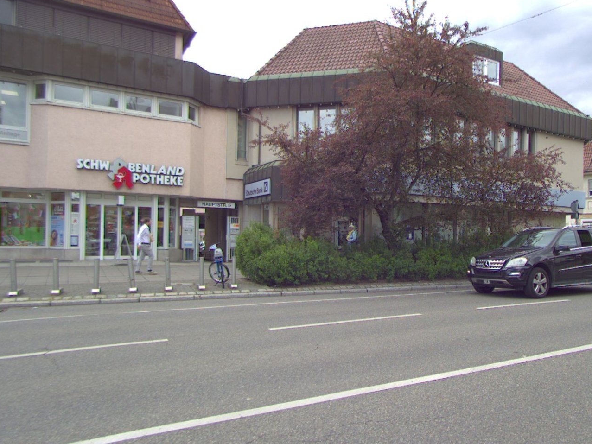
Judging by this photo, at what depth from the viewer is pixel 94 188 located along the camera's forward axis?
19166 millimetres

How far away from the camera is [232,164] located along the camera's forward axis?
71.4 feet

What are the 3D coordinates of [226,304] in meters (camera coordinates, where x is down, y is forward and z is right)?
(1.60, 9.29, -1.38)

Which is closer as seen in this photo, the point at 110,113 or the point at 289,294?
the point at 289,294

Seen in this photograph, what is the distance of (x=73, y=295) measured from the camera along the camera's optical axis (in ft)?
34.3

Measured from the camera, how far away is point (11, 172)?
18.0 metres

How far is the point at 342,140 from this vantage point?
46.9 ft

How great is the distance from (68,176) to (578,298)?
17.5 metres

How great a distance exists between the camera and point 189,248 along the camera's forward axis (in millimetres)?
21970

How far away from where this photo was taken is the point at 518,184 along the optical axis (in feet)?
52.9

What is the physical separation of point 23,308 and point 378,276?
9104mm

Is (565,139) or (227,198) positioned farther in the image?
(565,139)

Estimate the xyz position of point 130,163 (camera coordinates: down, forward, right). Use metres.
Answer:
(-2.24, 19.03, -6.61)

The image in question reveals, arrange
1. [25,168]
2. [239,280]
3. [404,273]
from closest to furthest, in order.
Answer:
[239,280] < [404,273] < [25,168]

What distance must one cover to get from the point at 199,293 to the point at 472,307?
640 centimetres

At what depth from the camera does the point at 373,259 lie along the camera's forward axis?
13.5 metres

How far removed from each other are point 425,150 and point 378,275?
511cm

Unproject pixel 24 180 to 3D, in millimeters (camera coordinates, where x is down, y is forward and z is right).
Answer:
(-1480, 18126, -10145)

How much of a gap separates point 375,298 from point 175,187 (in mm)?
12409

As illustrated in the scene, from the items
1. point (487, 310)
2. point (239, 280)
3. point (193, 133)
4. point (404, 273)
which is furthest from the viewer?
point (193, 133)

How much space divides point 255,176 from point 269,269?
27.5ft

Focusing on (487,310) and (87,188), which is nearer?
(487,310)

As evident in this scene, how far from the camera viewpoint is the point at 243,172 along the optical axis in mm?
21481
